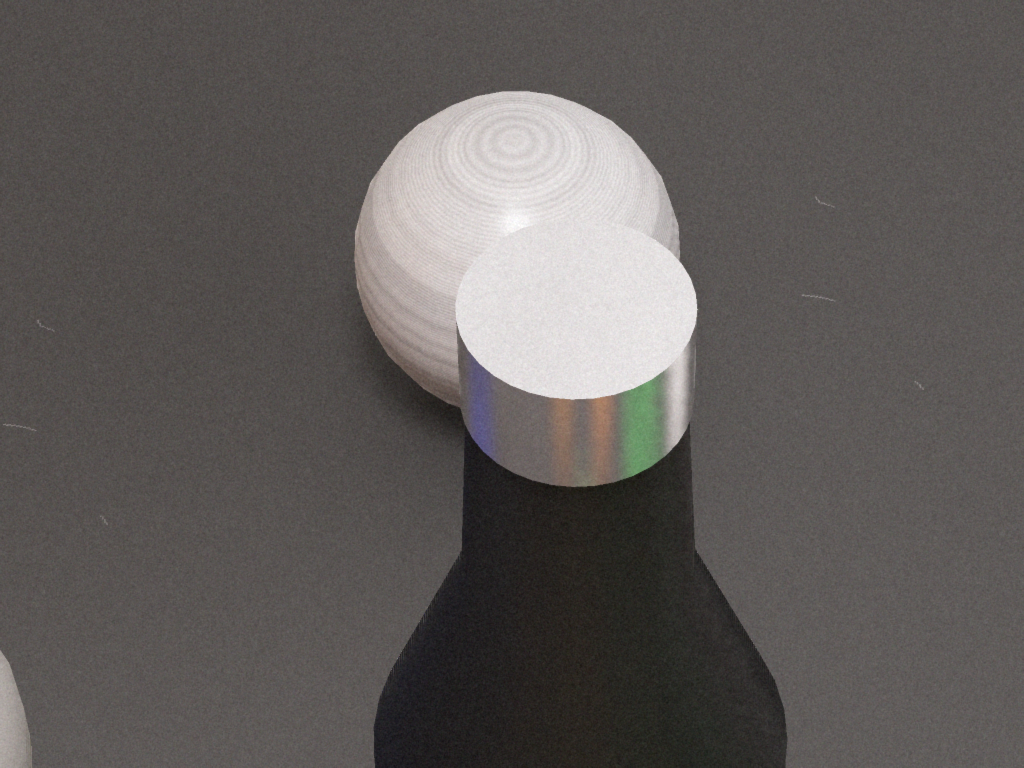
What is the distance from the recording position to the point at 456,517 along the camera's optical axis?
692 millimetres

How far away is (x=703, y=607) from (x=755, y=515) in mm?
231

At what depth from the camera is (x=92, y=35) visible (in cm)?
78.6

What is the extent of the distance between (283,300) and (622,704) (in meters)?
0.291

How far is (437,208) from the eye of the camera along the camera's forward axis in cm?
66.5

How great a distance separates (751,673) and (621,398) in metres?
0.079

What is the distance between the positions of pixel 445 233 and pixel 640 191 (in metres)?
0.041

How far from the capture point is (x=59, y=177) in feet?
2.483

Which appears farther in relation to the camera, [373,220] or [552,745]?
[373,220]

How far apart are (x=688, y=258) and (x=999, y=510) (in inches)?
3.68

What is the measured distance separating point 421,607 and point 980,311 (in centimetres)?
14.1

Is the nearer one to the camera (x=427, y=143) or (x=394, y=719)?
(x=394, y=719)

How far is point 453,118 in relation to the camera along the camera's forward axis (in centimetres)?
67.8

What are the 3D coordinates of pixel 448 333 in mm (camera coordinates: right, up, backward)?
(-13, 10, -668)

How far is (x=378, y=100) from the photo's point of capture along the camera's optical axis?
2.527 feet

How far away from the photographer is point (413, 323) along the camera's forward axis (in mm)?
672

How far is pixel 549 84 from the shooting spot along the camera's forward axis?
0.773 meters

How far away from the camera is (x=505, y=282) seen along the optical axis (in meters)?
0.423

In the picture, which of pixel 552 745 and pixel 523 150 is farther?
pixel 523 150

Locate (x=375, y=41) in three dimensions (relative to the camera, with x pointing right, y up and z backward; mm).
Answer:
(-32, 79, -783)

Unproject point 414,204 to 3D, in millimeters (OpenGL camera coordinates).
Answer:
(-19, 35, -668)
